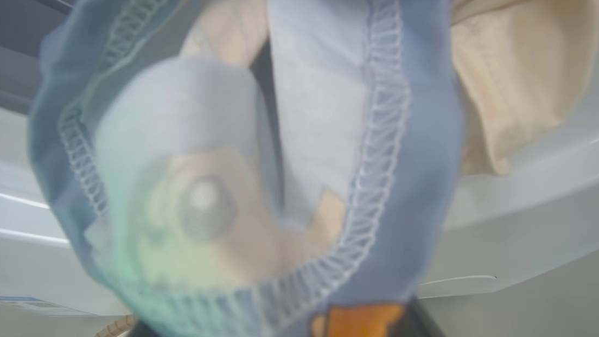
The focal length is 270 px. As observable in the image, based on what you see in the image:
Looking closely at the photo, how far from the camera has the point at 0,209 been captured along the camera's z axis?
0.417ft

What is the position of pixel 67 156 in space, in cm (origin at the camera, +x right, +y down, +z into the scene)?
(-6.3, -0.3, 6.9)

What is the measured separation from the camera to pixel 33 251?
145 mm

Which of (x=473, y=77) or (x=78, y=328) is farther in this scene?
(x=78, y=328)

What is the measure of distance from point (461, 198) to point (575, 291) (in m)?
0.402

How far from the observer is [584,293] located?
367mm

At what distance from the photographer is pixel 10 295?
21.7 centimetres

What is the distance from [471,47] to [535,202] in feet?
0.378

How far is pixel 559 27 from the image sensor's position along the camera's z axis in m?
0.074

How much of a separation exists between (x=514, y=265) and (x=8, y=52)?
15.10 inches

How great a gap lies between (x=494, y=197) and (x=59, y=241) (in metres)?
0.247

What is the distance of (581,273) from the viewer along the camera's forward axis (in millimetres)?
384

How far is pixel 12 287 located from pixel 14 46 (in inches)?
8.62

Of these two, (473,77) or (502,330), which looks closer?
(473,77)

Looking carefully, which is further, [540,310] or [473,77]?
[540,310]

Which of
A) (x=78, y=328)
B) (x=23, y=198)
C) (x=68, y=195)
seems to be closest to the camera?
(x=68, y=195)

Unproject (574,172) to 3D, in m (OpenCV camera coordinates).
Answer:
(0.139, 0.002, 0.133)

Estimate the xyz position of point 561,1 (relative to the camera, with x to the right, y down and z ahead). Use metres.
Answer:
(0.074, -0.047, 0.072)

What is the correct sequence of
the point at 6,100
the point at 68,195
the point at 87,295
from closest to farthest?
1. the point at 68,195
2. the point at 6,100
3. the point at 87,295

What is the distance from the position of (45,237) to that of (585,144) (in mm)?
285

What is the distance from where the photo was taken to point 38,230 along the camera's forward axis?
0.138m

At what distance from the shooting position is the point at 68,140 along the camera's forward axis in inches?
2.76

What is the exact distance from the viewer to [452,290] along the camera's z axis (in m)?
0.329
